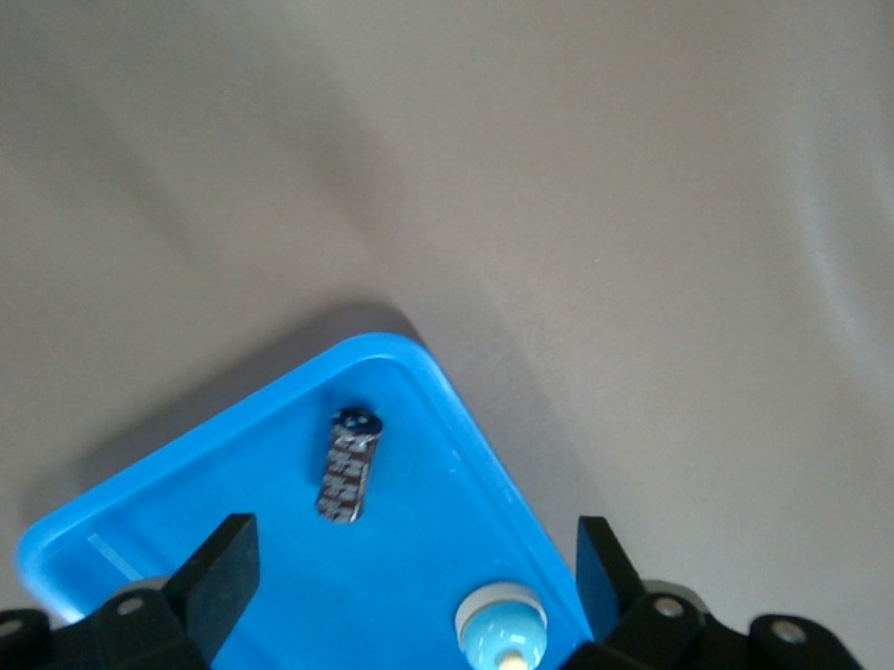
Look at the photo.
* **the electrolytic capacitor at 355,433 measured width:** 0.9 inches
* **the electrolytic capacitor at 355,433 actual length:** 2.6 inches
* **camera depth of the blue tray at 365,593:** 14.4 inches
